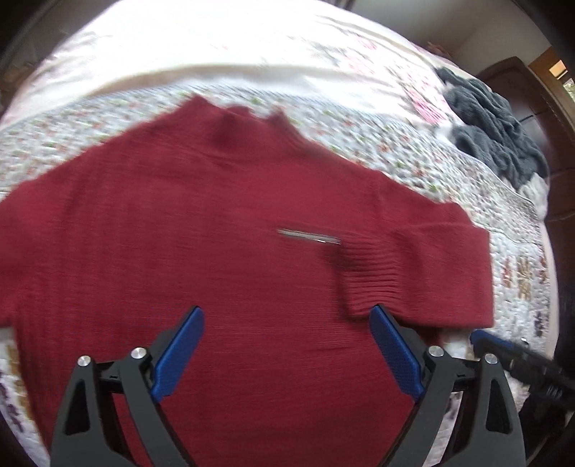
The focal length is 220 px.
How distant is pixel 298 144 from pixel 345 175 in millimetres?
61

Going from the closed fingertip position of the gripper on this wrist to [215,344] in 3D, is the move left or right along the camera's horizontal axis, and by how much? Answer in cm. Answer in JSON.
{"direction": "left", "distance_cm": 5.2}

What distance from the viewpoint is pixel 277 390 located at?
0.474 ft

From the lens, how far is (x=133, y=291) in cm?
13.8

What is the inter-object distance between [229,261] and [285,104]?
218mm

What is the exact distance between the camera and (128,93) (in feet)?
0.64

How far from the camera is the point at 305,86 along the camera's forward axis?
278 mm

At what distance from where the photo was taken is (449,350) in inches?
7.58

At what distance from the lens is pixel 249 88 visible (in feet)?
0.80

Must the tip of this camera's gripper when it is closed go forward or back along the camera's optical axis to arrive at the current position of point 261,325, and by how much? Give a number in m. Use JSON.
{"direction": "forward", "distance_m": 0.029}

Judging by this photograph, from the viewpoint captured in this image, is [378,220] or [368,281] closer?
[368,281]

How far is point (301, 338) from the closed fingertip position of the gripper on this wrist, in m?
0.05

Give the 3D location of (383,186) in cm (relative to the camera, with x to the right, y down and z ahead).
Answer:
(11.6, -7.0, 24.4)

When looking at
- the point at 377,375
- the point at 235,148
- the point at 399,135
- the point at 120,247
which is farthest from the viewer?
the point at 399,135

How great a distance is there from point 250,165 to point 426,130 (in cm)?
34.5

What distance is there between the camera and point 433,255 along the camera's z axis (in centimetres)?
21.4

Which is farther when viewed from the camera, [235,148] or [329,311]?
[235,148]

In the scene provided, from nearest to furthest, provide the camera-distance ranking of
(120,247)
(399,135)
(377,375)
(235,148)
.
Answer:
1. (120,247)
2. (377,375)
3. (235,148)
4. (399,135)

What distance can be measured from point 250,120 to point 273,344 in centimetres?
22.3

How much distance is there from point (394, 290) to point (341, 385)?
10.6cm

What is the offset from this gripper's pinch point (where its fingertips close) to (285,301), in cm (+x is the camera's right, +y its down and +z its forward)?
(-0.1, 1.1, 4.1)

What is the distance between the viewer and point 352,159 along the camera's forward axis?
254mm

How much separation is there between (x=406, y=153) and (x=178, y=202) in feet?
1.01

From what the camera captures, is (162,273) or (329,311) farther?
(329,311)

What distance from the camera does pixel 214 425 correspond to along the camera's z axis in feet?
0.40

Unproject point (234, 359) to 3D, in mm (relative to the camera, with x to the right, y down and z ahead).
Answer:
(-39, 85, 145)

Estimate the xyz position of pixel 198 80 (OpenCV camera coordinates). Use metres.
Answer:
(-0.125, -0.230, 0.228)
